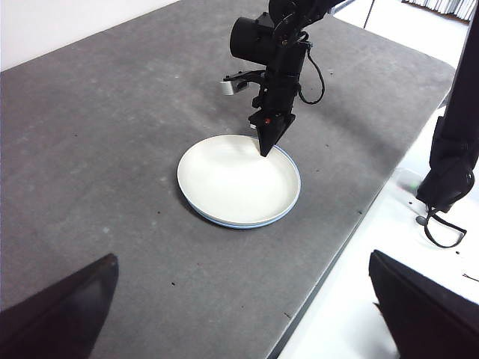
breadth of the white plate seen at <238, 188> ... 206 millimeters
depth to the white plate seen at <238, 188> ... 572 millimeters
